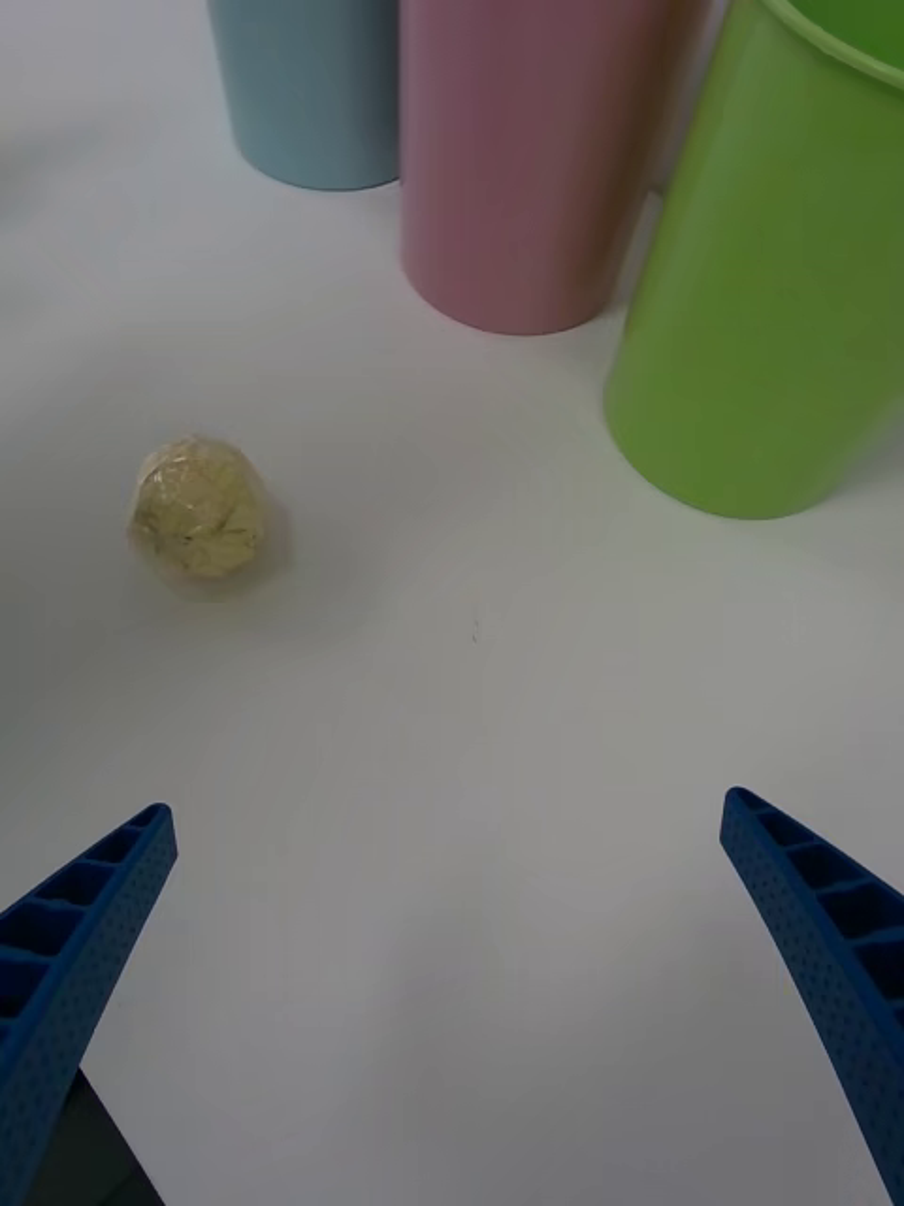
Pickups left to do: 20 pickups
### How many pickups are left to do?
There are 20 pickups left to do.

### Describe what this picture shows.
A gripper with two blue fingers is over a white surface that holds a small crumpled yellowish ball and blue, pink and green cup-like containers.

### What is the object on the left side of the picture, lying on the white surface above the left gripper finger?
A crumpled, yellowish ball

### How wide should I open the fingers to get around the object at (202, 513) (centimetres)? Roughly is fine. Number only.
6

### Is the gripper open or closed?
Open

